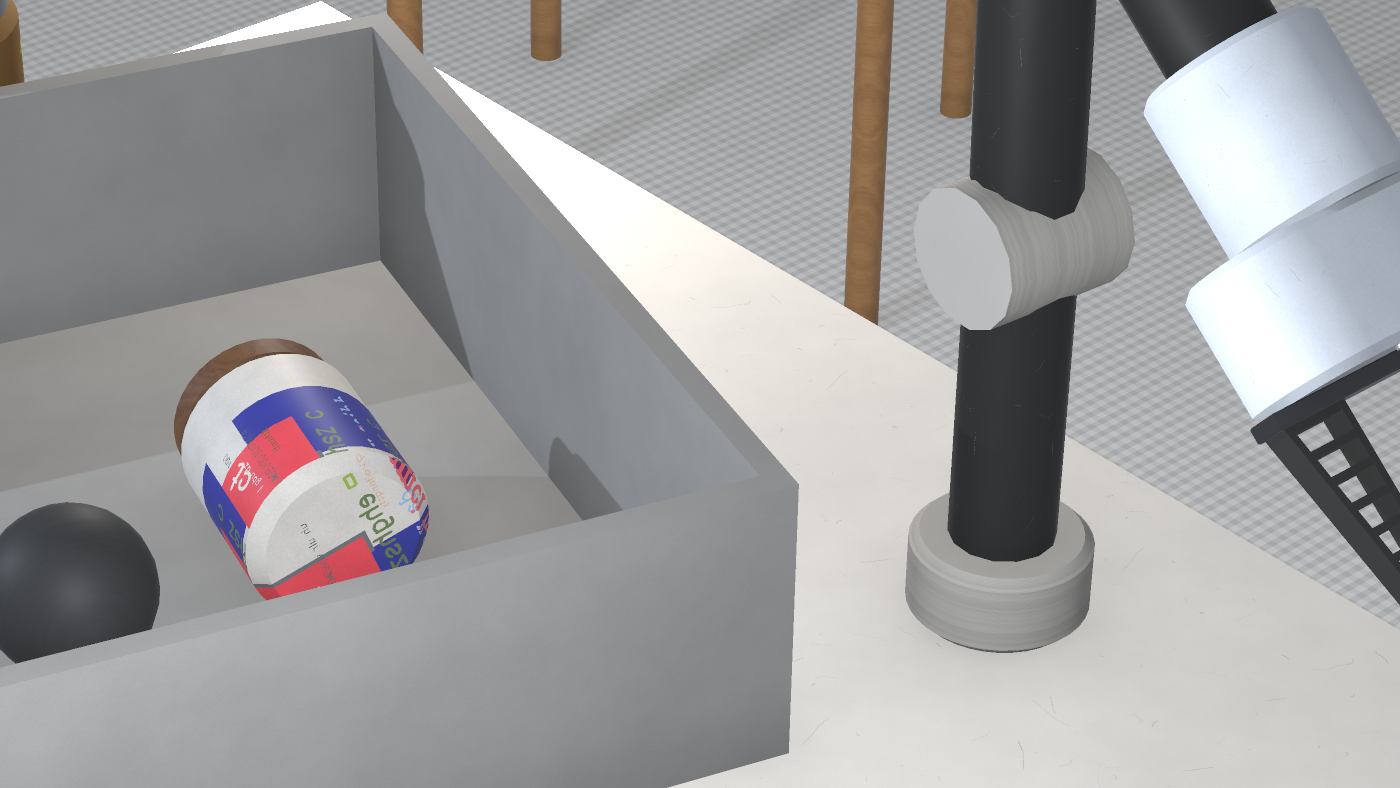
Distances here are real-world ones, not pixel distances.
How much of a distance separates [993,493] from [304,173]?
383 millimetres

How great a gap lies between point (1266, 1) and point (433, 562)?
336mm

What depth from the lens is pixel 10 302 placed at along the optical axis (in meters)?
1.578

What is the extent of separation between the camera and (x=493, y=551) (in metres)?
1.259

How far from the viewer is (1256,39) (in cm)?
117.8

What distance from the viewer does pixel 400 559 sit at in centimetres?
141.6

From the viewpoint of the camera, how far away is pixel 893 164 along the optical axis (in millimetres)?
3188

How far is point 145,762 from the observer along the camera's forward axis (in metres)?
1.232

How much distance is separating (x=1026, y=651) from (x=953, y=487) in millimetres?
70

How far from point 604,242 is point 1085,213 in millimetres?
386

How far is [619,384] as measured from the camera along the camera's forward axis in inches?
55.45

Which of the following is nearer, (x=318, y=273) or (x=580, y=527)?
(x=580, y=527)

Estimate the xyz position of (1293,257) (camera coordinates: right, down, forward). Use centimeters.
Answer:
(18.7, -4.3, 115.8)

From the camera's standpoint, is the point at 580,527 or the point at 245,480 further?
the point at 245,480

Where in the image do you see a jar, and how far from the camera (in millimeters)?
(296, 469), 1381 millimeters

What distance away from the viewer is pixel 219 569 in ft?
4.752

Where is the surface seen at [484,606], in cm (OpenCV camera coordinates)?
(-7.4, 7.3, 126.2)

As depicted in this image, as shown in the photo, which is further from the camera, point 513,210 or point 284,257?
point 284,257
